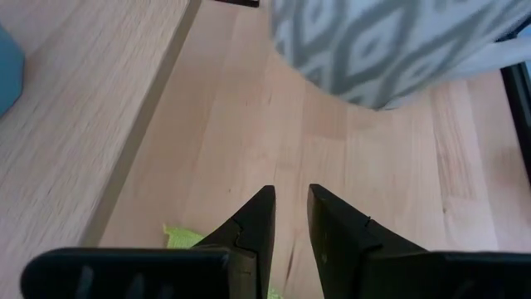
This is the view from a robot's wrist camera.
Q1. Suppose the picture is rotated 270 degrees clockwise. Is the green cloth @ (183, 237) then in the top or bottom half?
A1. Bottom

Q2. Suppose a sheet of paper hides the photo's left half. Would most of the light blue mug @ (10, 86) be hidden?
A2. Yes

